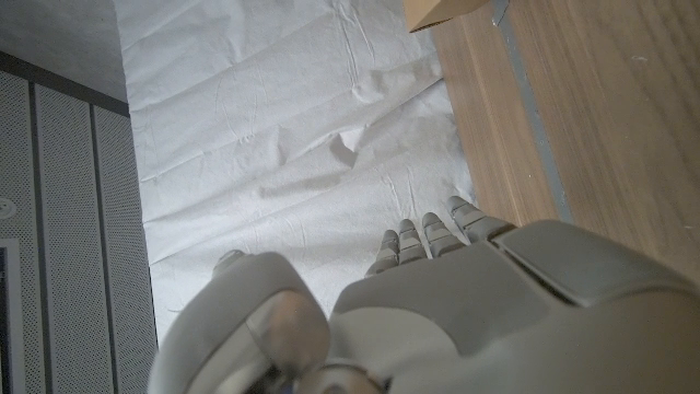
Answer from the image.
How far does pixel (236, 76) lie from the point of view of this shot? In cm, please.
Around 64.0 cm.

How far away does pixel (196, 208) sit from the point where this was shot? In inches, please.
25.1 in or so.

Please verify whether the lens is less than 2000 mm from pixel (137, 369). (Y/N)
Y

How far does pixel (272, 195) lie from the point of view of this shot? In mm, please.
The depth is 557 mm.

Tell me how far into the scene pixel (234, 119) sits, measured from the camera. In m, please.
It's 0.635 m away.

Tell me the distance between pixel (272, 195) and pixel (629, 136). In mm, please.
It's about 539 mm.

